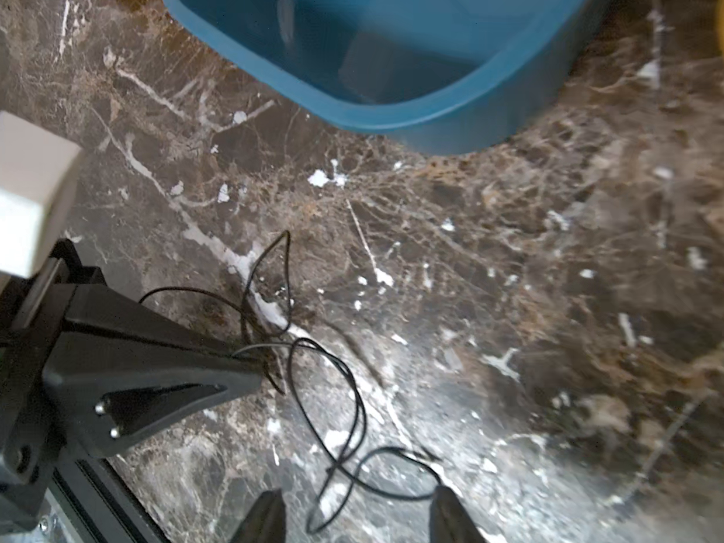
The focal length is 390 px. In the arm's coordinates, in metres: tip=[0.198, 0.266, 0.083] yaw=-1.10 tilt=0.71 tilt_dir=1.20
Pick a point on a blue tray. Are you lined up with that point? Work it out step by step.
Blue tray: at (413, 56)
Where the gripper would land, going straight down: (441, 427)
Gap right in the picture ≈ -0.008 m
Gap up in the picture ≈ 0.141 m
Picture right, in the arm's axes = (cos(yaw), sin(yaw)) = (cos(-1.10), sin(-1.10)) = (0.454, -0.891)
Picture up, in the arm's axes = (-sin(yaw), cos(yaw)) = (0.891, 0.454)
Move = gap right × picture right + gap up × picture up = -0.008 × (0.454, -0.891) + 0.141 × (0.891, 0.454) = (0.122, 0.071) m
Target = tip + move = (0.198, 0.266) + (0.122, 0.071) = (0.320, 0.337) m
Length of the move = √(0.122² + 0.071²) = 0.141 m
Lined up (within 0.02 m)? 0.141 ≥ 0.02, so no
